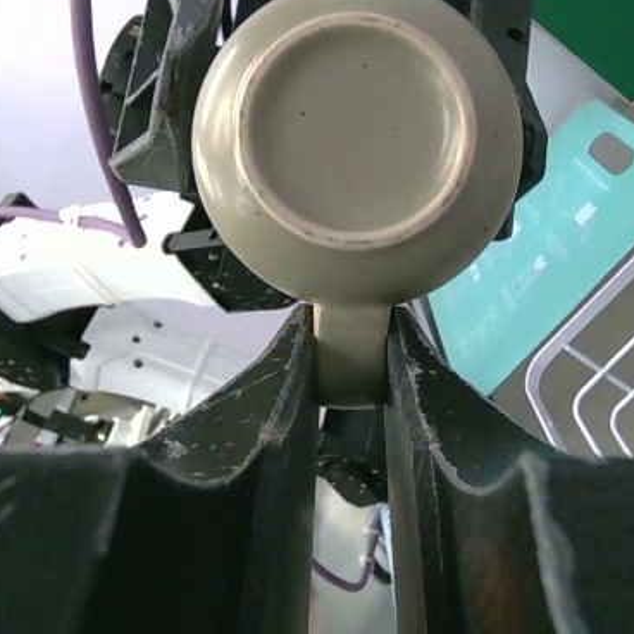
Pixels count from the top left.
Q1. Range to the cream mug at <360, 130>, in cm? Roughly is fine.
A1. 11

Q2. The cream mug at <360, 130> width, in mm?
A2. 57

